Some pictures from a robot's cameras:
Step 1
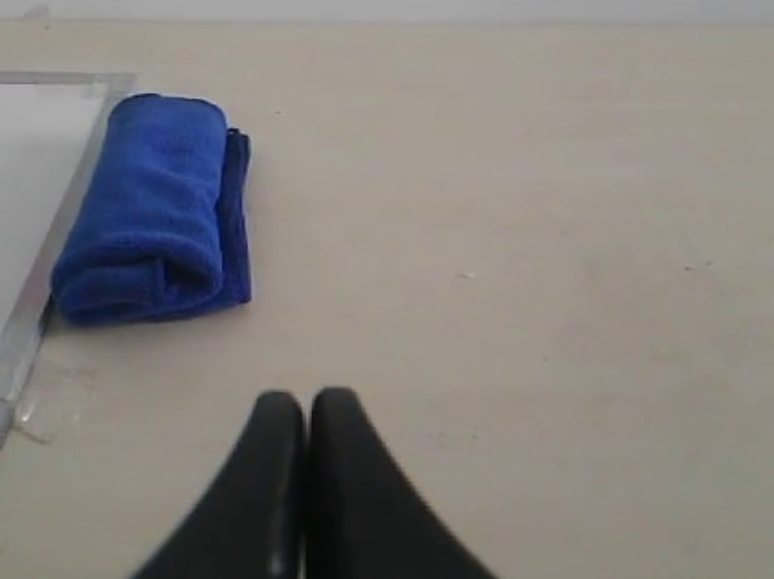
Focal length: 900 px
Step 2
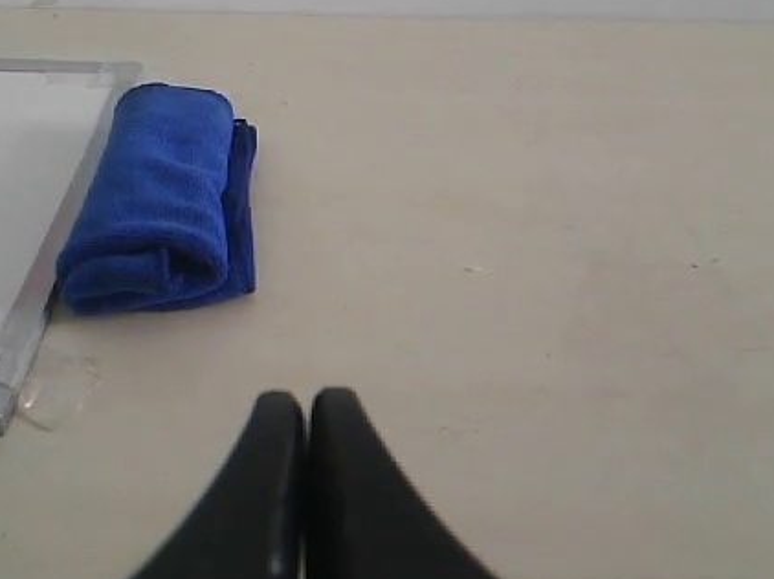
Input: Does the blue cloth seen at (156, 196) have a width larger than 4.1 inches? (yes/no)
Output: No
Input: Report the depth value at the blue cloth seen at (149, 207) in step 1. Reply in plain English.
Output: The blue cloth seen at (149, 207) in step 1 sits 16.0 inches from the camera.
